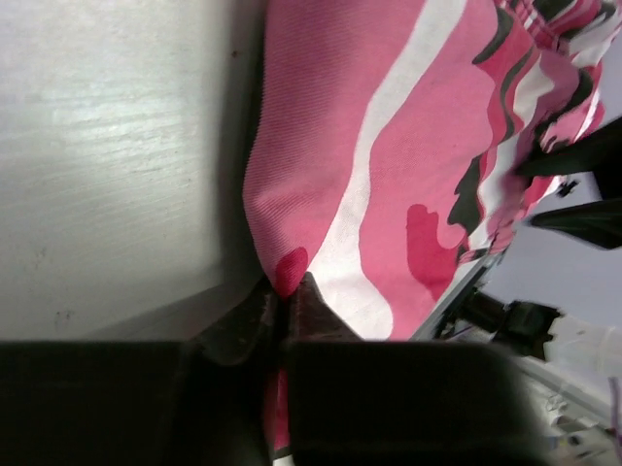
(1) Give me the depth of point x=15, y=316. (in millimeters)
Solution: approx. 80 millimeters
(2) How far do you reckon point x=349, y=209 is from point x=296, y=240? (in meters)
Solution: approx. 0.039 meters
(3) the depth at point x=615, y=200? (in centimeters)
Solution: approx. 28.6 centimeters
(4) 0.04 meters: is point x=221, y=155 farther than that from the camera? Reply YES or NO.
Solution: YES
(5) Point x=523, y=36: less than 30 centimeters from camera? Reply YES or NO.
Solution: YES
